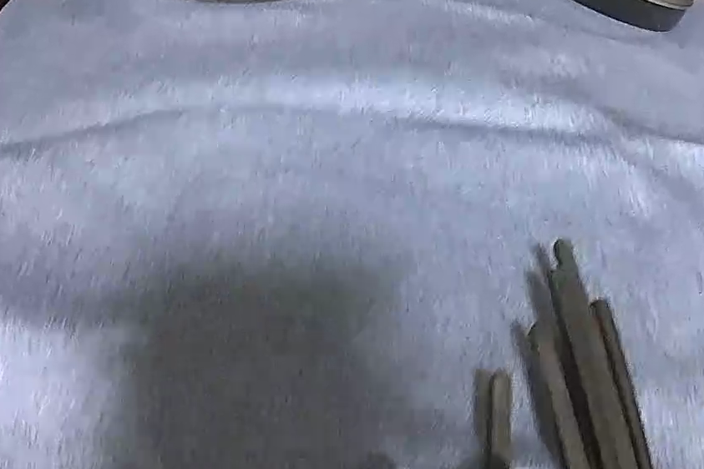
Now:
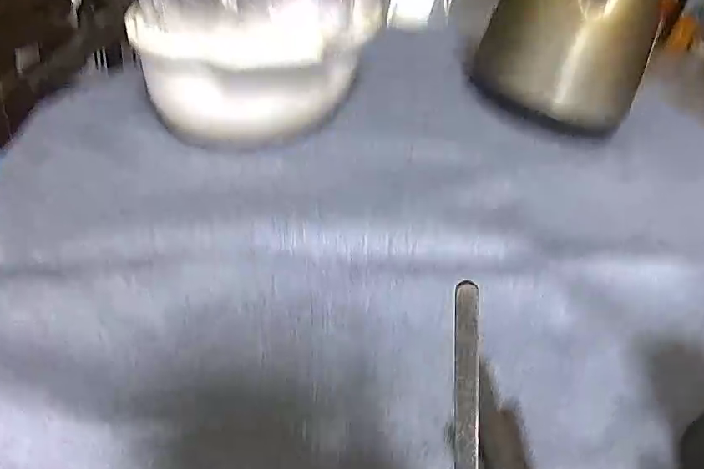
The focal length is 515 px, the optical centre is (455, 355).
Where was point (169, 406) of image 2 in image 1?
[149, 305]
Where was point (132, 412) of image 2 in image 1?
[100, 313]
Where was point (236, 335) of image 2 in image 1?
[239, 207]
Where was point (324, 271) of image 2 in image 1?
[354, 132]
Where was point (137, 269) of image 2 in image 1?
[118, 137]
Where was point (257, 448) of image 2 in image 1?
[263, 353]
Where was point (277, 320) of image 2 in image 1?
[293, 187]
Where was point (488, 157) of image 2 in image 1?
[543, 27]
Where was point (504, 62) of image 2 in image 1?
out of view
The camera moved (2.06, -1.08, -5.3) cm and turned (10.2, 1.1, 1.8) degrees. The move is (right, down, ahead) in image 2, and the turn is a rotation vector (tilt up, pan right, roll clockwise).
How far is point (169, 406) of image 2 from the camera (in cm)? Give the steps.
Match in image 1: (149, 305)
Lens distortion: too large to triangulate
Depth ~ 19.3 cm
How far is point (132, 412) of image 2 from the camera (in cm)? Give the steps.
Match in image 1: (100, 313)
Lens distortion: too large to triangulate
Depth ~ 18.4 cm
